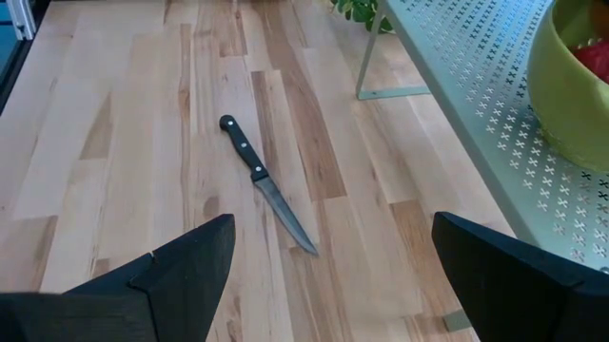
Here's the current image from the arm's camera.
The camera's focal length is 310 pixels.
how far left or right do the fingers have to go to be in line with the knife
1. right 6.8cm
2. left 6.8cm
Answer: 2.
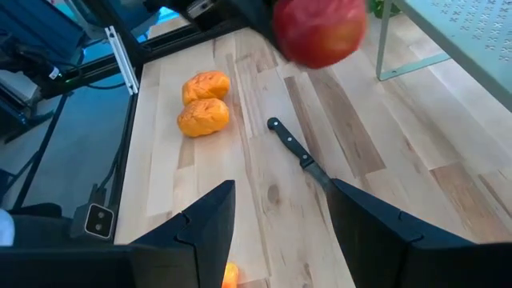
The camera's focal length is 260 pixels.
how far left or right do the fingers have to go to be in line with the slim dark knife seen at <310, 165>
1. left 5.7cm
2. right 5.7cm
Answer: 2.
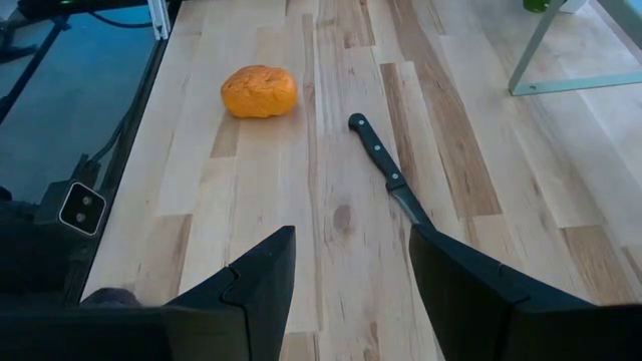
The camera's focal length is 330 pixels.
how far left or right do the fingers have to go to be in line with the dark knife
1. right 5.9cm
2. left 5.9cm
Answer: 1.
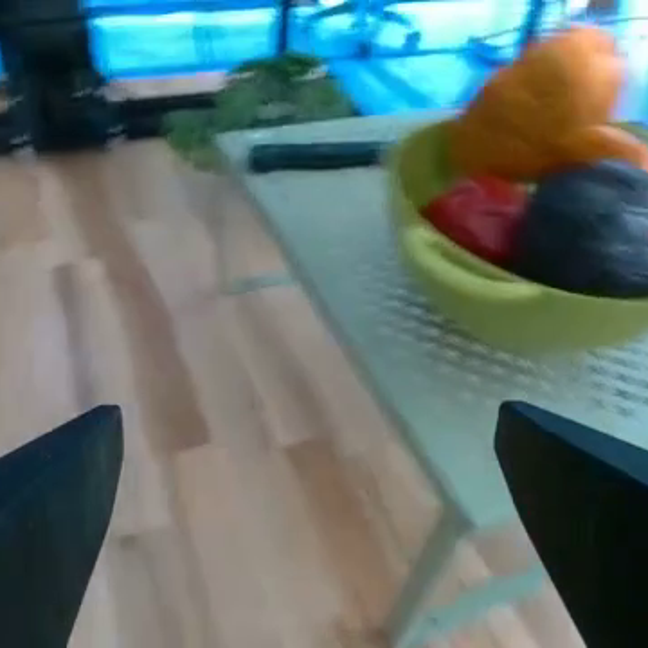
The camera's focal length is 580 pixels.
how far left or right do the fingers have to go to be in line with the green strainer bowl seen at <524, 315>
1. right 8.6cm
2. left 8.6cm
Answer: 1.
